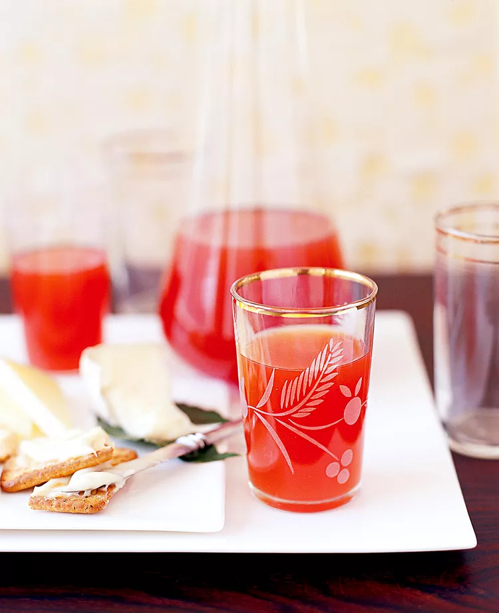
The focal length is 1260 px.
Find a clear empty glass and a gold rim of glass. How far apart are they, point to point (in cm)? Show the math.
Clear empty glass: pixel (145, 210), depth ≈ 83.5 cm
Gold rim of glass: pixel (297, 273), depth ≈ 56.9 cm
Difference in the image plane ≈ 10.3 cm
Depth difference = 83.5 - 56.9 = 26.6 cm
Distance = √(difference in the image plane² + depth difference²) = √(10.3² + 26.6²) = 28.5 cm
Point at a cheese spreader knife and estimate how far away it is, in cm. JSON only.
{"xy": [150, 459], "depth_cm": 55.6}
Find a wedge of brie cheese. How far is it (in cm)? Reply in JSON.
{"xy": [133, 389], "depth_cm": 60.6}
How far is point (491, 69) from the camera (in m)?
0.940
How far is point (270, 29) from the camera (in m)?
0.654
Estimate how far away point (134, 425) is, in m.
0.591
